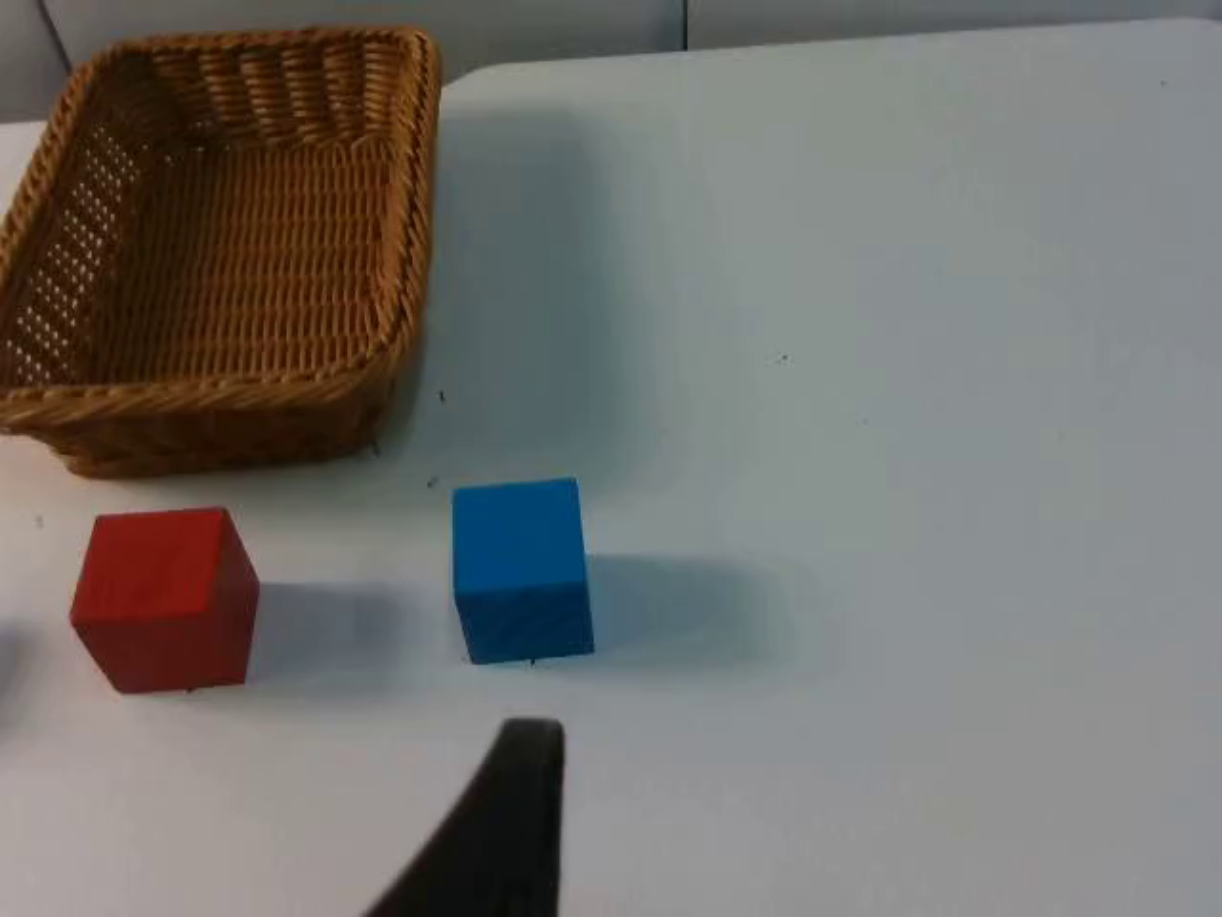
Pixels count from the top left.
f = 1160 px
- Against the blue cube at <520, 549> as a reference, what is the depth of the basket at <214, 237> relative to the camera? Answer farther or closer.
- farther
- From this view, does the blue cube at <520, 549> appear narrower than 2 centimetres?
- nope
- To reach where the basket at <214, 237> sits, must the red cube at <167, 591> move closer to the camera or farther from the camera?
- farther
